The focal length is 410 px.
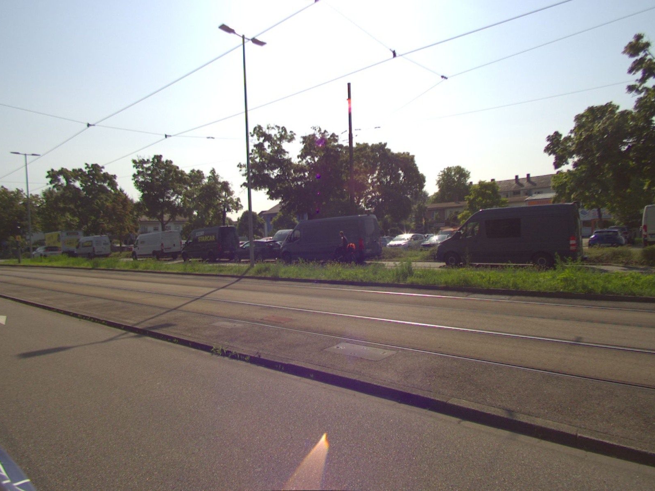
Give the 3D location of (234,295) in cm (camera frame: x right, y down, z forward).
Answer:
(-247, 129, 1071)

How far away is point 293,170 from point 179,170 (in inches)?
649

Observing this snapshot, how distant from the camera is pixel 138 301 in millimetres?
9977

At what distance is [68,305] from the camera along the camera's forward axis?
9531 millimetres

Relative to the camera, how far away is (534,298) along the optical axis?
29.0 feet

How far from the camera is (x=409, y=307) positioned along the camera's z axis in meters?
8.21

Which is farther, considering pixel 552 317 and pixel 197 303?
pixel 197 303

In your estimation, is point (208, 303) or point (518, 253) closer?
point (208, 303)

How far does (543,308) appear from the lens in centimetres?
770

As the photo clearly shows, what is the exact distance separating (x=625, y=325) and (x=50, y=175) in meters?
61.0

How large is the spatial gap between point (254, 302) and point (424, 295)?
394 centimetres

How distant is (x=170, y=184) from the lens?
3908 centimetres

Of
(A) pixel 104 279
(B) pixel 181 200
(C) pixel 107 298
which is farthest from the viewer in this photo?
(B) pixel 181 200

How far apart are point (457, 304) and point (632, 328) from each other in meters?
2.99

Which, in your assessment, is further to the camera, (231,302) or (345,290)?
(345,290)

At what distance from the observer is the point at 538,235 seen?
1661 cm

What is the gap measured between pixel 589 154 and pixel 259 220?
57.8 meters

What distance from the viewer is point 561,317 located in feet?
22.6

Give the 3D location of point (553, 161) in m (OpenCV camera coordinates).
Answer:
(11.25, -4.07, 20.78)

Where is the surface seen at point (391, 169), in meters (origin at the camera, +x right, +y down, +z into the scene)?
(7.72, -9.02, 49.99)

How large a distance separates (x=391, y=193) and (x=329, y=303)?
136 ft

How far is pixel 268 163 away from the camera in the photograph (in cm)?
2970

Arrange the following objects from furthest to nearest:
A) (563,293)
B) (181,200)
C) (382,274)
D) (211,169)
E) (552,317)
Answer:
(181,200) > (211,169) > (382,274) > (563,293) > (552,317)
